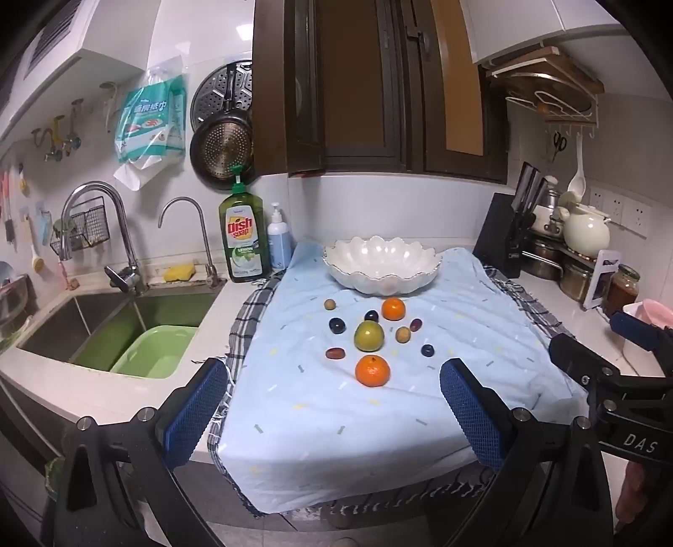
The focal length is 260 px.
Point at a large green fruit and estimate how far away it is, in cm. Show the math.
Location: (368, 338)
Endpoints: (354, 334), (383, 338)
Apparent span = sqrt((383 - 354)^2 + (338 - 334)^2) = 29 px
Real span ≈ 4.5 cm
Depth = focal length * real span / apparent span = 260 * 4.5 / 29 = 40.3 cm
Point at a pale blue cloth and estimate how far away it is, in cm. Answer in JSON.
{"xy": [307, 435], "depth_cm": 26.0}
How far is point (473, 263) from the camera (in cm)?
67.0
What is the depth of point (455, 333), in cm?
42.3
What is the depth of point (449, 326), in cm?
44.1
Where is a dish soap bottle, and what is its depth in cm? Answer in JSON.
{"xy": [242, 213], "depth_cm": 57.1}
